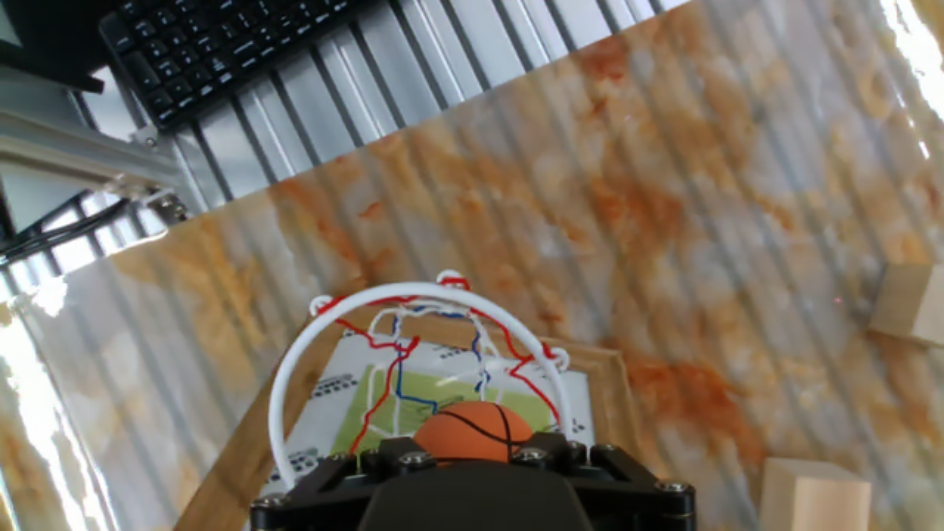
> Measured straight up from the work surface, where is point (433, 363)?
5.4 cm
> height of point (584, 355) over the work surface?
1.9 cm
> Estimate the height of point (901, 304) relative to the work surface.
3.4 cm
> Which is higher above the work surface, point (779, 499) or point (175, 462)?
Point (779, 499)
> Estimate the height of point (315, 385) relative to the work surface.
10.4 cm
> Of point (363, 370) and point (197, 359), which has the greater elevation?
Point (363, 370)
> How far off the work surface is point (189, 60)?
2.1 cm
